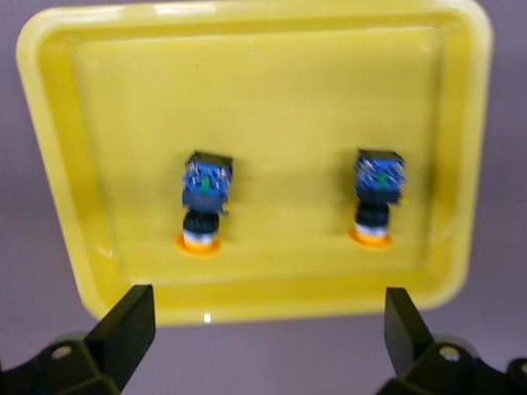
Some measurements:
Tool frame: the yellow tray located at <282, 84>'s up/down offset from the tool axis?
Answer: Up: 3.8 in.
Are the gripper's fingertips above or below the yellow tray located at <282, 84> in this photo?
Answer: Below.
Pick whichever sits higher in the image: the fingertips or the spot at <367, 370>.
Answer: The fingertips.
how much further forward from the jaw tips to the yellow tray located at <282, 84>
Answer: 6.3 in.
